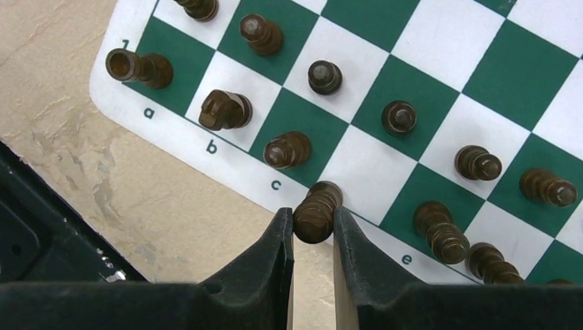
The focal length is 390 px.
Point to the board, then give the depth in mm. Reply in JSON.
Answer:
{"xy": [451, 34], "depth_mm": 170}

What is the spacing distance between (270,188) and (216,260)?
0.051m

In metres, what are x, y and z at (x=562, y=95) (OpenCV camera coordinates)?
(0.121, -0.031, 0.163)

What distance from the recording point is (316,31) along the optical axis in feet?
0.594

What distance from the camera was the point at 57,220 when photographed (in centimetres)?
21.8

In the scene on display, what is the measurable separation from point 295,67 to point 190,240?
0.346 ft

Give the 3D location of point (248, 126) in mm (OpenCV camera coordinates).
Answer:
(-21, -19, 193)

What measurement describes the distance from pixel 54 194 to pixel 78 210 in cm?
1.8

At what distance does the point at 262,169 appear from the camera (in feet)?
0.638

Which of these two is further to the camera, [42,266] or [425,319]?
[42,266]

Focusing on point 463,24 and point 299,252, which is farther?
point 299,252

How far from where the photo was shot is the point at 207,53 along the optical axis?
0.632 ft

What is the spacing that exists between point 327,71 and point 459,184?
8.3 cm

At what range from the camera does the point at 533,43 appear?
163 millimetres

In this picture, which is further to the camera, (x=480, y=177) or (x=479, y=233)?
(x=479, y=233)

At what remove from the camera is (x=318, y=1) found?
0.179 meters

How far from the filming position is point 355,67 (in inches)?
7.07

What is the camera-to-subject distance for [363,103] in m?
0.181
